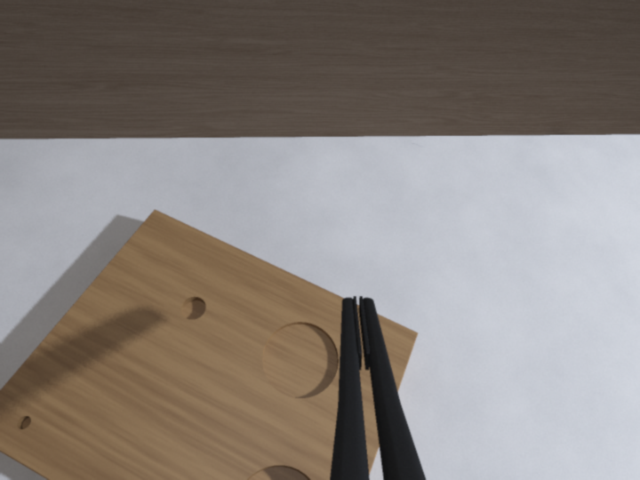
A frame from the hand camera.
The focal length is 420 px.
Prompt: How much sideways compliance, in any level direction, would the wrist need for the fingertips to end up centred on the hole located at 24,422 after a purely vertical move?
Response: 13 cm

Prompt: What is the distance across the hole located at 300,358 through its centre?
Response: 3 cm

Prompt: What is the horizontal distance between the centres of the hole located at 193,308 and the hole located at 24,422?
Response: 7 cm

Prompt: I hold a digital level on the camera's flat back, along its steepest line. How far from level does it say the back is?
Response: 31°

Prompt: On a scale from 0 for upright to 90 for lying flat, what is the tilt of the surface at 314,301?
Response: 90°

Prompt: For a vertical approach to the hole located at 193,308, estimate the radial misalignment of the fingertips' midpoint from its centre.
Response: 7 cm

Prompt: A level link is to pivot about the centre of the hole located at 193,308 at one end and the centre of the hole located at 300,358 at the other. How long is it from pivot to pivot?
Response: 5 cm

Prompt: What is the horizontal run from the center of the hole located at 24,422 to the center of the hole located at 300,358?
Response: 11 cm

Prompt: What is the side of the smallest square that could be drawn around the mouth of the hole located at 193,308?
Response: 1 cm

